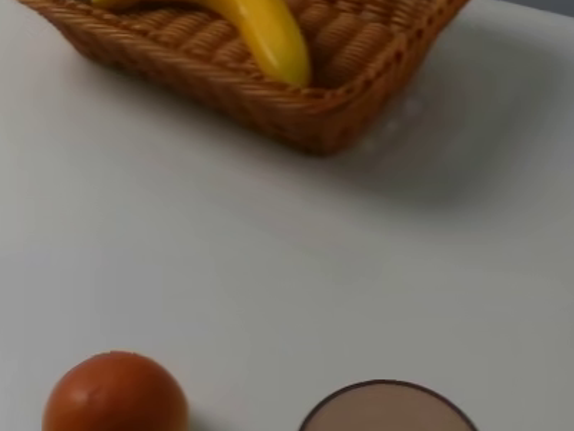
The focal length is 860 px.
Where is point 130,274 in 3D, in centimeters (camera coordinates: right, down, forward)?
(-8.9, 3.3, 48.5)

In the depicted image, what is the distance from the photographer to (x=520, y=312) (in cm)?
46.7

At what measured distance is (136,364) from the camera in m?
0.39

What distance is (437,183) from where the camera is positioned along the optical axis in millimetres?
536

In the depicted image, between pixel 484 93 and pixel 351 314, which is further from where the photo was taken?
pixel 484 93

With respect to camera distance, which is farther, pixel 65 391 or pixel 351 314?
pixel 351 314

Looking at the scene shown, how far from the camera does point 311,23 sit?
25.04 inches

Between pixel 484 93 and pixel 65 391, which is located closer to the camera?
pixel 65 391

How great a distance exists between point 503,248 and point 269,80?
16.3 cm

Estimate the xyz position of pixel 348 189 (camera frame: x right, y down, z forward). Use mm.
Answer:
(37, -16, 533)

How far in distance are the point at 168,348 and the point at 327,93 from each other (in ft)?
0.55

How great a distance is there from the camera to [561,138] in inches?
22.27

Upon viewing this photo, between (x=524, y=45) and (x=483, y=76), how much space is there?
0.05m

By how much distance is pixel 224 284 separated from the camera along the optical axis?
1.574 feet

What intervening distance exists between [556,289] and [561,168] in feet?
0.32

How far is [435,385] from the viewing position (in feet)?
1.43

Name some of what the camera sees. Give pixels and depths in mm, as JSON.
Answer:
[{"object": "round fruit", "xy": [118, 424], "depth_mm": 361}, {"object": "basket", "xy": [397, 86], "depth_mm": 562}]

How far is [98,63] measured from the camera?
2.044ft
